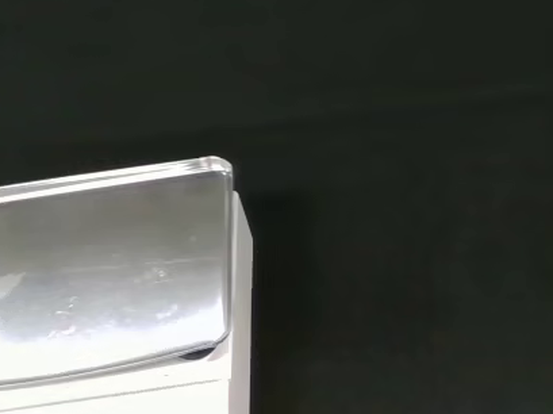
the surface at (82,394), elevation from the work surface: 0.055 m
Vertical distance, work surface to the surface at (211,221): 0.063 m
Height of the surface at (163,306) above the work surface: 0.062 m
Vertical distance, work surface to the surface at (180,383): 0.051 m
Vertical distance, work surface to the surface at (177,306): 0.062 m
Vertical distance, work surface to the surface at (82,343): 0.063 m
